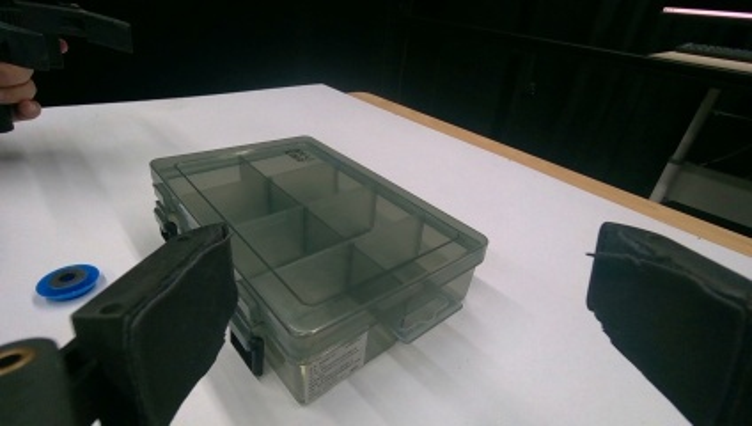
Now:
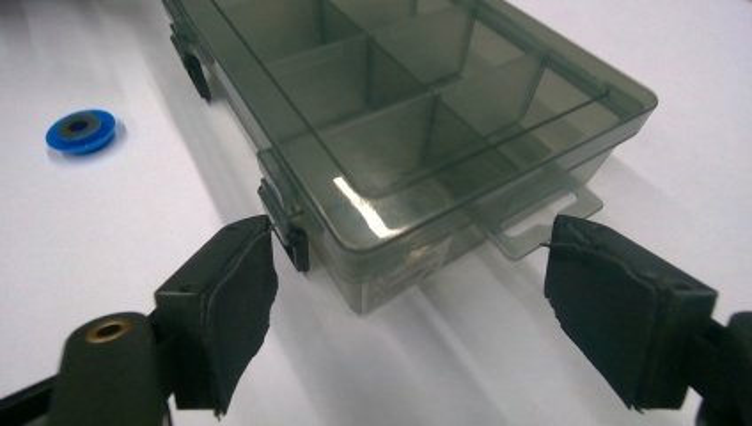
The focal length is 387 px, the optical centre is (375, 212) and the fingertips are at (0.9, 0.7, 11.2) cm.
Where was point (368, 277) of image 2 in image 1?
[309, 359]
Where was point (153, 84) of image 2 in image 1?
[129, 243]
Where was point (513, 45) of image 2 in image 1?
[402, 209]
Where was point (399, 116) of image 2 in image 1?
[328, 257]
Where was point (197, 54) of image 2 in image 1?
[176, 220]
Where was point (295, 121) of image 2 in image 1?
[258, 263]
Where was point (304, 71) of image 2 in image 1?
[259, 231]
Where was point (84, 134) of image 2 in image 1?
[71, 283]
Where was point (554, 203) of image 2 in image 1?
[433, 307]
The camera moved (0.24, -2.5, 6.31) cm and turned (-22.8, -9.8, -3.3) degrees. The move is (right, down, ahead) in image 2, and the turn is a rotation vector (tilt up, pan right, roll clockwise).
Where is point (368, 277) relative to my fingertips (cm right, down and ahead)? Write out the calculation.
In image 1: (309, 359)
Lens distortion: small
With the camera's turn undone = (309, 359) rotated by (22.8, 9.8, 3.3) degrees = (375, 195)
Parallax in y = 195 - 277 = -82 px
Pixels from centre = 195 - 212 = -17 px
Depth = (focal length * move down - pixels from centre * move ahead) / parallax = (387 * (-2.5) - (-17) * 6.31) / (-82) = (-967.5 - (-107.27)) / (-82) = -860.23 / (-82) = 10.5 cm
Right of the camera = (x - centre x) * depth / focal length = (368 - 375) * 10.5 / 387 = -0.2 cm
Down from the camera = (y - centre y) * depth / focal length = (277 - 212) * 10.5 / 387 = 1.8 cm
Offset = (right, down, depth) - fingertips = (-0.2, 1.8, 10.5) - (0.9, 0.7, 11.2) = (-1.1, 1.1, -0.7) cm
Is that point where the fingertips would close? yes
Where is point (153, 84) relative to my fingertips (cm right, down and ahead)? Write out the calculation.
In image 1: (129, 243)
Lens distortion: small
With the camera's turn undone = (129, 243) rotated by (22.8, 9.8, 3.3) degrees = (207, 76)
Parallax in x = 207 - 153 = 54 px
Pixels from centre = 207 - 375 = -168 px
Depth = (focal length * move right - pixels from centre * move ahead) / parallax = (387 * 0.24 - (-168) * 6.31) / 54 = (92.88 - (-1060.08)) / 54 = 1152.96 / 54 = 21.4 cm
Right of the camera = (x - centre x) * depth / focal length = (153 - 375) * 21.4 / 387 = -12.3 cm
Down from the camera = (y - centre y) * depth / focal length = (84 - 212) * 21.4 / 387 = -7.1 cm
Offset = (right, down, depth) - fingertips = (-12.3, -7.1, 21.4) - (0.9, 0.7, 11.2) = (-13.2, -7.8, 10.2) cm
Is that point where the fingertips would close? no
